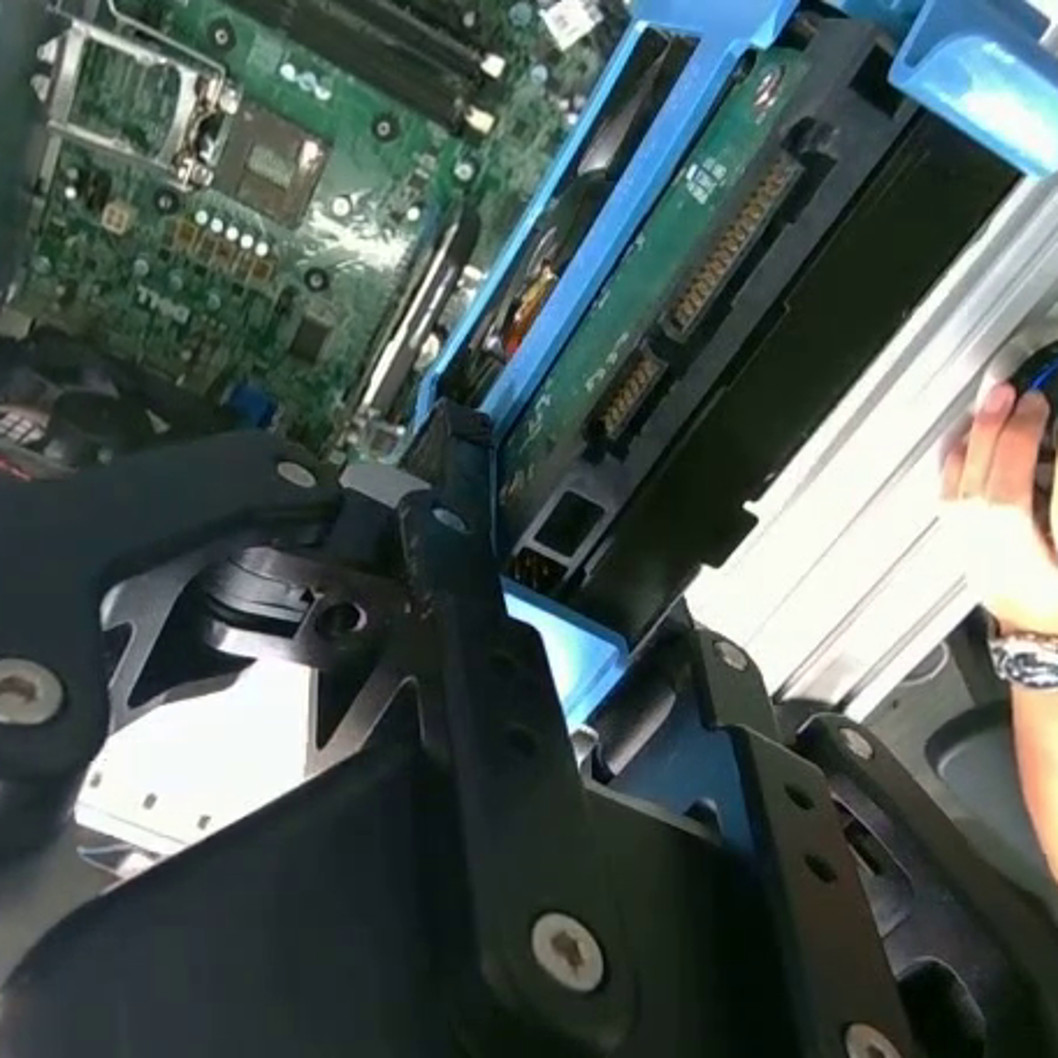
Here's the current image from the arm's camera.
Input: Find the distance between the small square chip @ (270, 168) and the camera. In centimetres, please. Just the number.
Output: 40.5
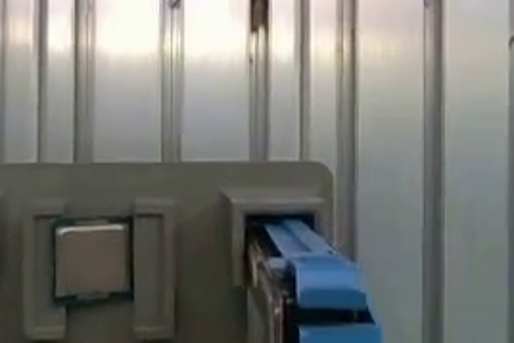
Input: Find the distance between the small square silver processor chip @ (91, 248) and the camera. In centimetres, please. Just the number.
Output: 32.8
